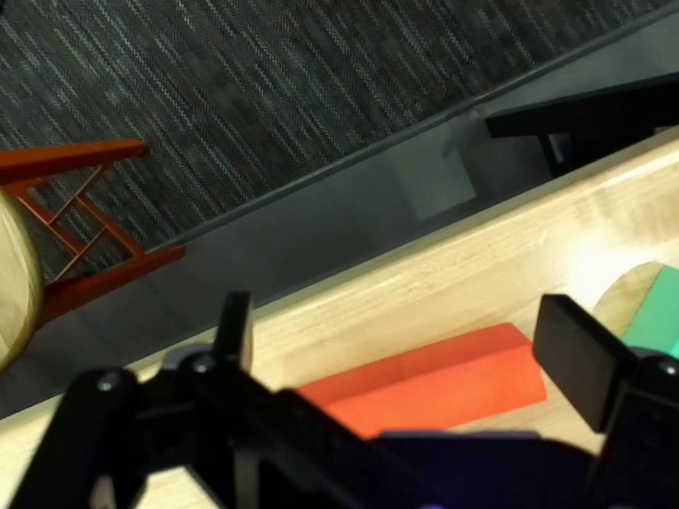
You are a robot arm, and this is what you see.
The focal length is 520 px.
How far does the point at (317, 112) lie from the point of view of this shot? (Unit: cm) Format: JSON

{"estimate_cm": 132.3}

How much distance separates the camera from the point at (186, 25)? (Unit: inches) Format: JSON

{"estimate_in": 50.1}

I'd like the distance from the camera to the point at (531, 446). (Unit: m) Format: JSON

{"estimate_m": 0.096}

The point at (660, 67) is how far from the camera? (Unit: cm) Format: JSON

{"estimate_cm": 130.5}

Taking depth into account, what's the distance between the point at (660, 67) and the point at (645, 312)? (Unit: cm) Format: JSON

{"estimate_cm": 124.1}

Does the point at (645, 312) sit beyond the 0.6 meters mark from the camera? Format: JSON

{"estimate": false}

